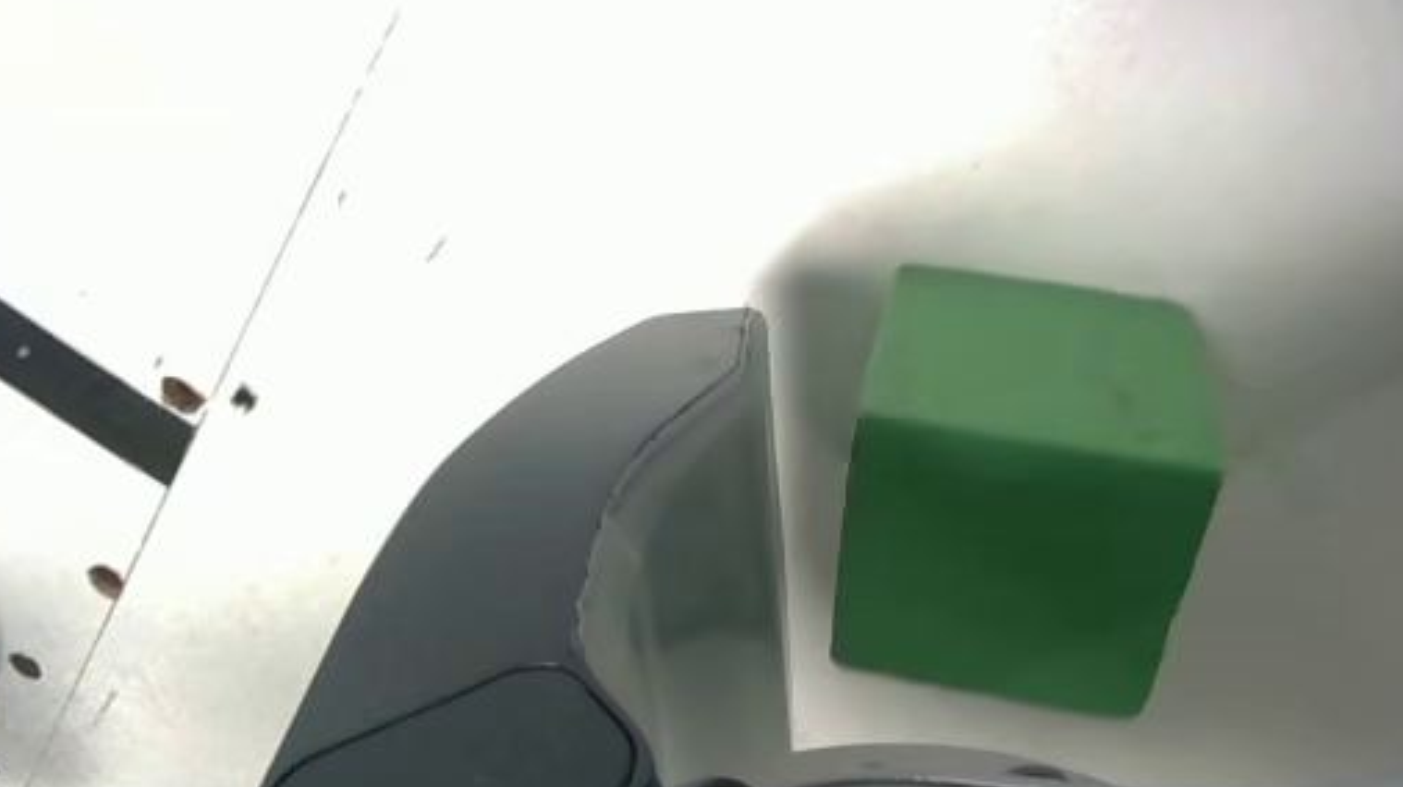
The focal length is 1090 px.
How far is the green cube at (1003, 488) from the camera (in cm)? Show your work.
Physical size ≈ 3.9 cm
Endpoints: (848, 463), (1207, 521)
Apparent size = √((1207 − 848)² + (521 − 463)²) = 364 px
Depth = focal length × physical size / apparent size = 1090 × 3.9 / 364 = 11.7 cm
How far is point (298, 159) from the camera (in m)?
0.17
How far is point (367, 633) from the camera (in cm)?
8.1
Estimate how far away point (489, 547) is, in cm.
8.7
